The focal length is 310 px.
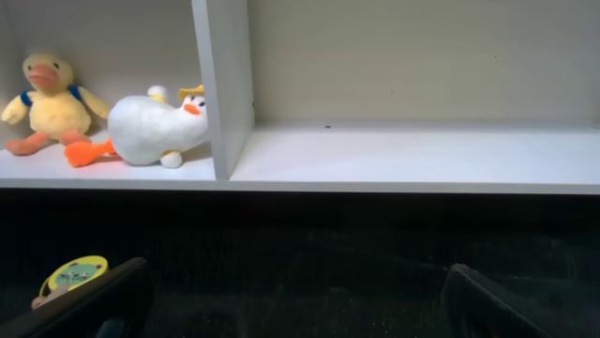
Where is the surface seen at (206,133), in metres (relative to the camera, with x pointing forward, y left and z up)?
(0.339, 0.101, 0.042)

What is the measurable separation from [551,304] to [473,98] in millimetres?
289

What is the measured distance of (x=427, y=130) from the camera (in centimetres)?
43.2

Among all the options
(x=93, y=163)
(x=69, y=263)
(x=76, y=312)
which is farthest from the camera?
(x=93, y=163)

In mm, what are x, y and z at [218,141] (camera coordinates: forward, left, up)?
(300, 78, 30)

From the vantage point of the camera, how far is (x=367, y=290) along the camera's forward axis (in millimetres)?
293

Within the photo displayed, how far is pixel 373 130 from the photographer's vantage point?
17.12 inches

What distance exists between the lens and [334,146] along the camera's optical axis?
38.9cm

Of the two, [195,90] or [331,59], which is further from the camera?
[331,59]

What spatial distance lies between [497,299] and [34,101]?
0.508 metres

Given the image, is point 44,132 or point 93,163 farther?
point 44,132

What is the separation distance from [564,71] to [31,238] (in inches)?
28.99

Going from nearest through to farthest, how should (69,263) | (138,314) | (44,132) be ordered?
(138,314) → (69,263) → (44,132)

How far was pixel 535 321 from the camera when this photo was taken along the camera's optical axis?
65 mm

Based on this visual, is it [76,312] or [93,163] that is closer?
[76,312]

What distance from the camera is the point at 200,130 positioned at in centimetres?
33.5

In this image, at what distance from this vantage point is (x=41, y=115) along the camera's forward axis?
38.5cm

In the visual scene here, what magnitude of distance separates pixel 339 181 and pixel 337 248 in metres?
0.082

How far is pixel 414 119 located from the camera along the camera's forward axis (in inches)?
18.39

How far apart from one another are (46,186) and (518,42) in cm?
60.7

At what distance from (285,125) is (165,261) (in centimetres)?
24.5

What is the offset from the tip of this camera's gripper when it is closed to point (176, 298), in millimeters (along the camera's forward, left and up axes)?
(190, 116, -89)

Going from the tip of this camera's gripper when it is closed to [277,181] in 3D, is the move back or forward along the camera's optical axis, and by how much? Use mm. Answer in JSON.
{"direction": "forward", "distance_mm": 213}

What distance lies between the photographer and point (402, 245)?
34.3cm

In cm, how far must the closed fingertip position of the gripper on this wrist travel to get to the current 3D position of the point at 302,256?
24.2

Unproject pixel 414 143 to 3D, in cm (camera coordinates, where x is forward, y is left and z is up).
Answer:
(39.6, -15.0, 3.7)

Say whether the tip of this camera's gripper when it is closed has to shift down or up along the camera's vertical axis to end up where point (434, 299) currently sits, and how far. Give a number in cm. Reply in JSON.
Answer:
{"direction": "down", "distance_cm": 8.7}
